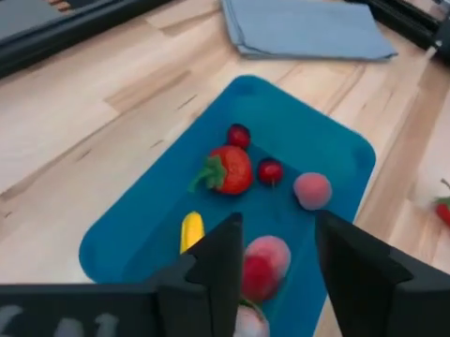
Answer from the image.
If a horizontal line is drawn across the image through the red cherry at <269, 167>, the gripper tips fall below it.
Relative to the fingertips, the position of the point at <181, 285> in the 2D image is lower.
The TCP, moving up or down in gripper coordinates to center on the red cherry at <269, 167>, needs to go 3.0 cm down.
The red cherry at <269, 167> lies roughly 15.3 cm from the fingertips.
